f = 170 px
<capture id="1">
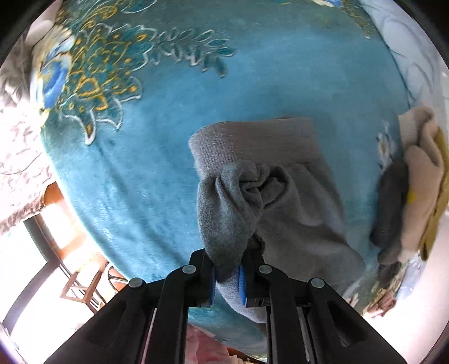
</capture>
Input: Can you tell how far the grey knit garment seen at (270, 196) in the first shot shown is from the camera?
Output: 11.2 centimetres.
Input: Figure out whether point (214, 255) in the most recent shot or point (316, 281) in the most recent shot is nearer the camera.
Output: Point (316, 281) in the most recent shot.
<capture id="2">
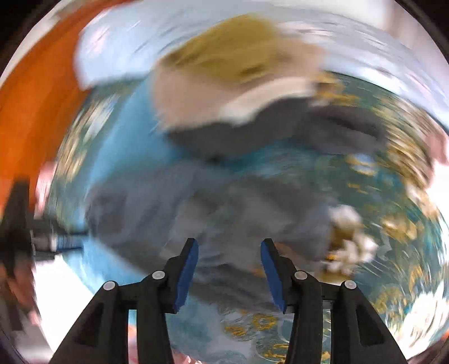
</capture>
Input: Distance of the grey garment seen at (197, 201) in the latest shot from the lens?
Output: 28.0 centimetres.
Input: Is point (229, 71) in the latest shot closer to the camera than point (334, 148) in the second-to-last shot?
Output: No.
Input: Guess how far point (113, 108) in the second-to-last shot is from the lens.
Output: 13.3 centimetres.
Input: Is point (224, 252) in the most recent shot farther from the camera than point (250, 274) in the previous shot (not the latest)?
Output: Yes.
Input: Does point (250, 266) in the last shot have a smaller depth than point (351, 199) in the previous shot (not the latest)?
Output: No.
